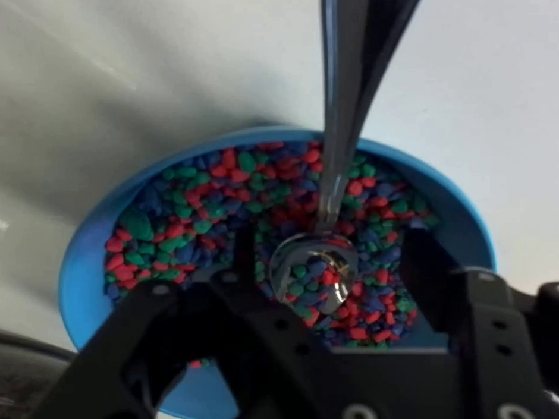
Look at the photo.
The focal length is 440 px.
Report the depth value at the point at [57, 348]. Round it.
0.28m
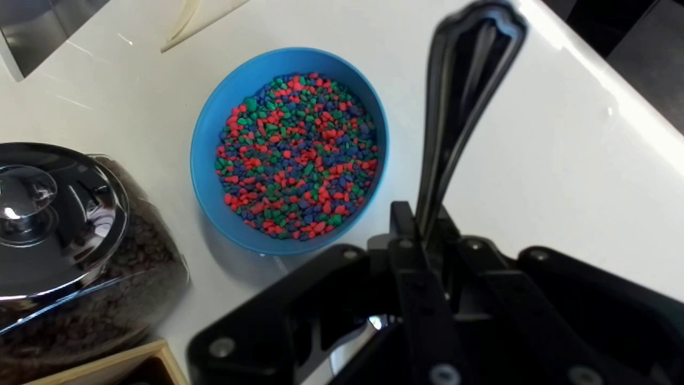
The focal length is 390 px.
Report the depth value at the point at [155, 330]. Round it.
0.40m
